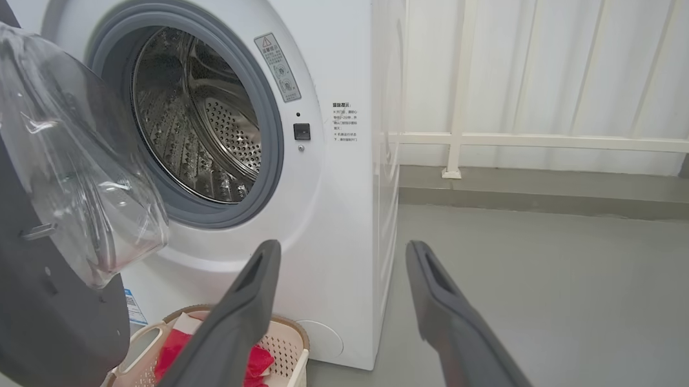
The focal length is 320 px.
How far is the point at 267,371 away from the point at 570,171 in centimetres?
138.0

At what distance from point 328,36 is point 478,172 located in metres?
1.145

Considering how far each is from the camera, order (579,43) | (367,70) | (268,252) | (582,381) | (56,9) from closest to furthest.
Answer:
(268,252)
(367,70)
(56,9)
(582,381)
(579,43)

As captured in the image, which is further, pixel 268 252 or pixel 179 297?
pixel 179 297

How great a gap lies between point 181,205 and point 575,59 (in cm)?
136.5

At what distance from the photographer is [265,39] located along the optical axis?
400mm

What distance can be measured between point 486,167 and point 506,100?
27.7 centimetres

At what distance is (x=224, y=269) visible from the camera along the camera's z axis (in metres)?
0.557

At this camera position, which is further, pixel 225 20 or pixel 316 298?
pixel 316 298

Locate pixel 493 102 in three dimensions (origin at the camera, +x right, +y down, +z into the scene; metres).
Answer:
(0.576, -0.354, 1.293)

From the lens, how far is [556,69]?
1203 millimetres

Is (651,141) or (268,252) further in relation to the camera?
(651,141)

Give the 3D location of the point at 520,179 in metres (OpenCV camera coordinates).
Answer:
(0.684, -0.053, 1.273)

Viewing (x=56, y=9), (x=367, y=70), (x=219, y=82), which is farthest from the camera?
(x=219, y=82)

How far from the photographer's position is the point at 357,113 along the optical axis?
0.391 metres

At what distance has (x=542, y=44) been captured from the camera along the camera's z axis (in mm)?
1185

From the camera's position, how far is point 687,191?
1130 mm

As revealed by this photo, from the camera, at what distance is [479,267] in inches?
35.04

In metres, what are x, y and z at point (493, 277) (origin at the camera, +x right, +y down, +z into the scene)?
(0.399, 0.228, 0.850)

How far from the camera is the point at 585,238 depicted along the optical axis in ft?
3.276

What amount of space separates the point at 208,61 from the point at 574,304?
1060 mm

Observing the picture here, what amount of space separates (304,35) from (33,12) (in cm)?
41.2

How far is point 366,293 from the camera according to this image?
19.51 inches
